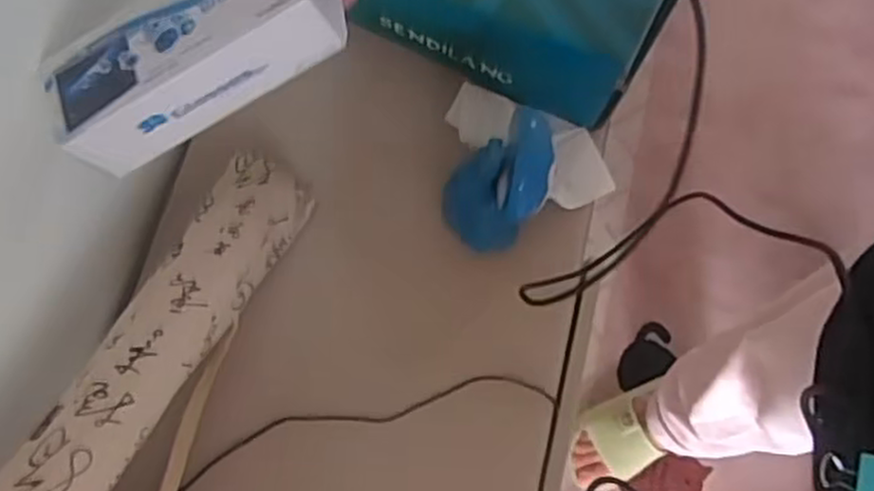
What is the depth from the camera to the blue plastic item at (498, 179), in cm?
65.0
